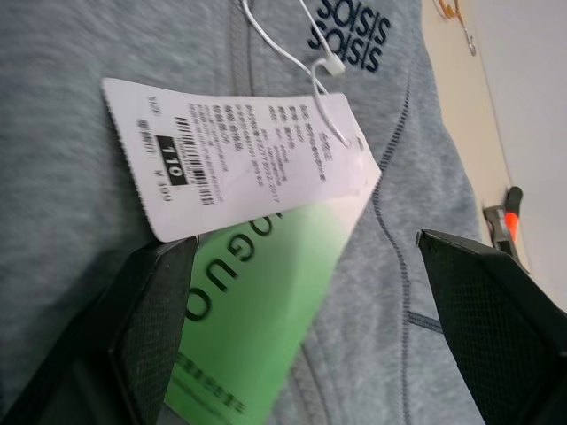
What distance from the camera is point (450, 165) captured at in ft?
0.703

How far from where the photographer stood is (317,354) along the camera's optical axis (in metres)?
0.120

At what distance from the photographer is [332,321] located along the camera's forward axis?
0.424 ft

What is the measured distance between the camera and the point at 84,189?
0.079 metres

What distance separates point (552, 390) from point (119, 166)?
9.6 cm

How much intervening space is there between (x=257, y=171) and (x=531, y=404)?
0.088 metres

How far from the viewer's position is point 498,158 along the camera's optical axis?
524mm

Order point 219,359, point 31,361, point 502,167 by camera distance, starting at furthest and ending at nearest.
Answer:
point 502,167, point 219,359, point 31,361

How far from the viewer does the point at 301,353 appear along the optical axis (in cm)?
11.5

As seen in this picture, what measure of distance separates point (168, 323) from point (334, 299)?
0.238 feet

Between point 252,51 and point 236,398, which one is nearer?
point 236,398

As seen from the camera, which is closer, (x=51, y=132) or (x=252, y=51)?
(x=51, y=132)

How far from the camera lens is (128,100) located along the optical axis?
89 mm

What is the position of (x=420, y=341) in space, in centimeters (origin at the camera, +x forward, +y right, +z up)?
(16.9, 6.8, -6.3)

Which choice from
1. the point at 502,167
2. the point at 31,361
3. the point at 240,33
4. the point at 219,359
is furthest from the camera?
the point at 502,167

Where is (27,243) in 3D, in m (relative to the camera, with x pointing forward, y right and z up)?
(0.070, -0.051, -0.006)

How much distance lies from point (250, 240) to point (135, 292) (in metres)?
0.047

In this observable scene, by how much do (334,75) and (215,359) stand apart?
125 millimetres

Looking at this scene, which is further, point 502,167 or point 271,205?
point 502,167

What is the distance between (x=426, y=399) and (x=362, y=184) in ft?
0.349

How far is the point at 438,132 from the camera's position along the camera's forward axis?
21.5 centimetres

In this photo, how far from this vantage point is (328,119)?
0.147 metres

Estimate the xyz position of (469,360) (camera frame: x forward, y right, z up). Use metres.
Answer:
(0.075, 0.041, -0.032)
